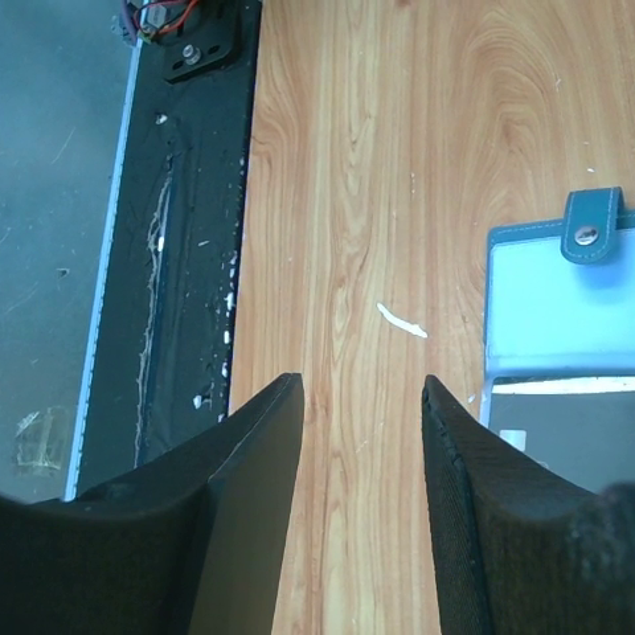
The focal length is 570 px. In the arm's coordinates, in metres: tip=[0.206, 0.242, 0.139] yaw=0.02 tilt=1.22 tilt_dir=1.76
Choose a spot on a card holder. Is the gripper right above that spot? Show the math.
Card holder: pixel (617, 390)
Where the gripper would land: (485, 435)
Gap right in the picture ≈ 0.058 m
Gap up in the picture ≈ 0.013 m
Picture right, in the arm's axes = (cos(yaw), sin(yaw)) = (cos(0.02), sin(0.02)) = (1.000, 0.020)
Picture up, in the arm's axes = (-sin(yaw), cos(yaw)) = (-0.020, 1.000)
Move = gap right * picture right + gap up * picture up = 0.058 * (1.000, 0.020) + 0.013 * (-0.020, 1.000) = (0.058, 0.014) m
Goal = tip + move = (0.206, 0.242) + (0.058, 0.014) = (0.264, 0.256) m
Distance to move = sqrt(0.058^2 + 0.014^2) = 0.060 m
Lined up (within 0.02 m)? 0.060 >= 0.02, so no
